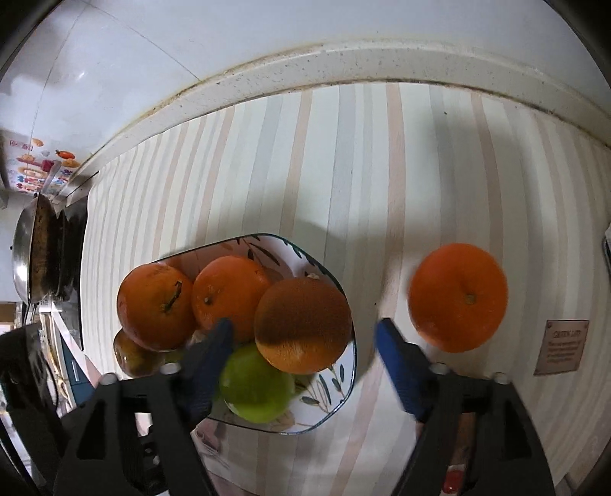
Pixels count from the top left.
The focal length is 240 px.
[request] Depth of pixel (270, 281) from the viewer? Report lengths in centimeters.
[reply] about 15.4 cm
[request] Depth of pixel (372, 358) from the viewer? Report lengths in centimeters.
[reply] about 15.6 cm
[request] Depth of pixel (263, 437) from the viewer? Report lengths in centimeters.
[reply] about 18.0 cm
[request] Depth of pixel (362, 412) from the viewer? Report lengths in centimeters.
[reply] about 15.4 cm
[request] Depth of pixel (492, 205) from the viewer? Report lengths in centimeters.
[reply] about 13.3 cm
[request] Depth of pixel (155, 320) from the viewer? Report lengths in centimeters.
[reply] about 14.1 cm
